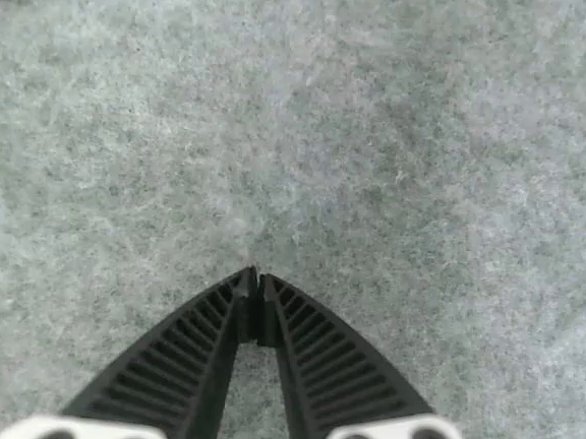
Question: Checking: how far is point [97, 206] from my camera right now?
A: 243 millimetres B: 130 millimetres C: 455 millimetres D: 852 millimetres
Answer: B

Question: How far is point [530, 44] from me, looking through this camera?
A: 290 millimetres B: 146 millimetres
Answer: B

Question: Point [234, 420] — depth?
A: 30 millimetres B: 127 millimetres C: 79 millimetres D: 49 millimetres
Answer: B

Question: Please report the distance between the lens and point [509, 418].
A: 298 millimetres B: 442 millimetres C: 201 millimetres D: 135 millimetres
Answer: D

Question: From where this photo was taken, how far away is point [404, 109]?
A: 141 millimetres B: 281 millimetres C: 1120 millimetres D: 561 millimetres
Answer: A

Question: Less than 90 millimetres between the lens and point [114, 82]?
A: No B: Yes
Answer: A

Question: i need the depth for point [567, 438]
A: 83 millimetres B: 50 millimetres C: 136 millimetres
Answer: C

